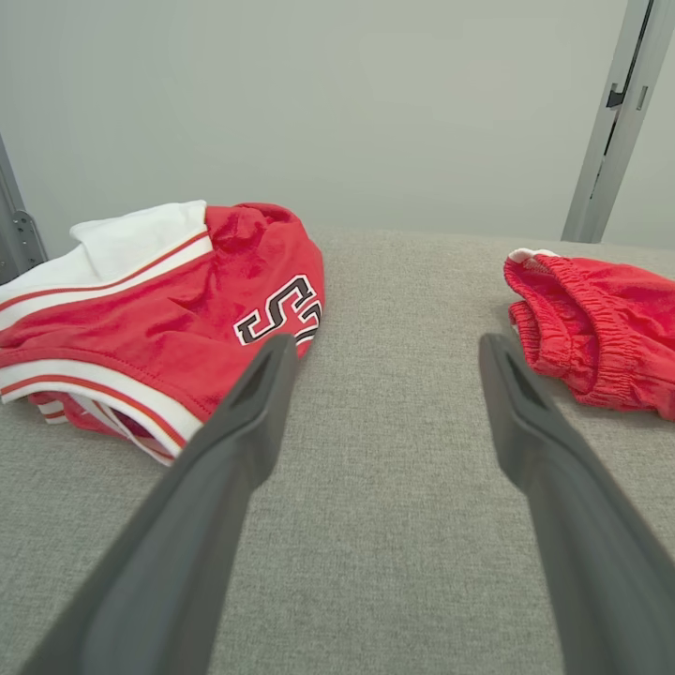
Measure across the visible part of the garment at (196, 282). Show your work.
True size ≈ 21.9 cm
Edges: (39, 409), (287, 210)
Size in pixels = √((287 − 39)² + (409 − 210)²) = 318 px
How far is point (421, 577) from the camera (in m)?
0.19
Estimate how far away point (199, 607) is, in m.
0.06
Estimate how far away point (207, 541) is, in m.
0.07
